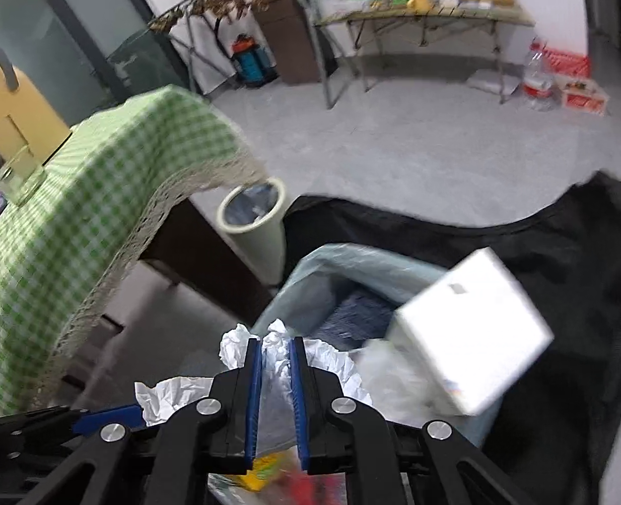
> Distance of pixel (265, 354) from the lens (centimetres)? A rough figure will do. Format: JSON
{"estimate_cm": 13}
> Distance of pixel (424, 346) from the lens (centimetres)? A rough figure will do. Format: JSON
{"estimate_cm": 15}
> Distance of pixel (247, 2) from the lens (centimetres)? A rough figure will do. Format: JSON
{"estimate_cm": 144}
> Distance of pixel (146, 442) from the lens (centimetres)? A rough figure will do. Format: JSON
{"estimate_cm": 6}
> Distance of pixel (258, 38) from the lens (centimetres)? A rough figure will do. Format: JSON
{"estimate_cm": 211}
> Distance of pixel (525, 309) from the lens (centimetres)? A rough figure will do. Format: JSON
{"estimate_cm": 15}
